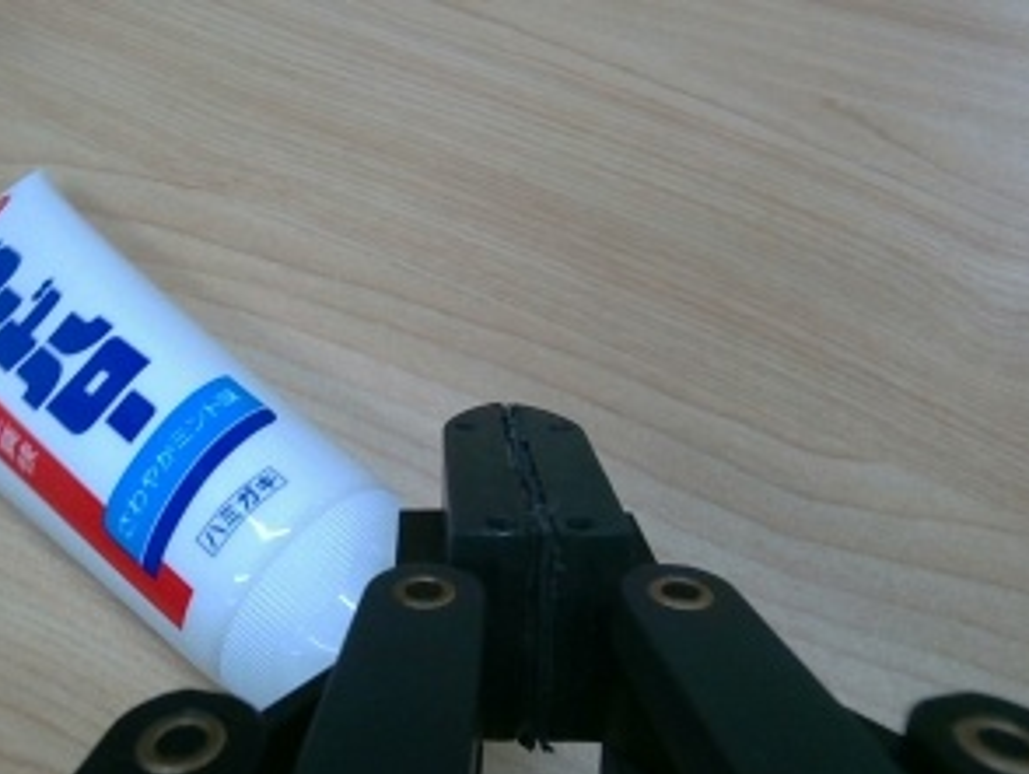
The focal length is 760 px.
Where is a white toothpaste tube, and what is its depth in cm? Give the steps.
Location: (26, 344)
Opposite edges: (50, 533), (211, 340)
Span in pixels = √((211 − 50)² + (533 − 340)²) = 251 px
Actual span ≈ 4.6 cm
Distance = focal length × actual span ÷ span in pixels = 760 × 4.6 ÷ 251 = 13.9 cm
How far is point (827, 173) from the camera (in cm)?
18.3
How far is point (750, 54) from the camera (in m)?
0.203
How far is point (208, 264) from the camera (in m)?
0.178
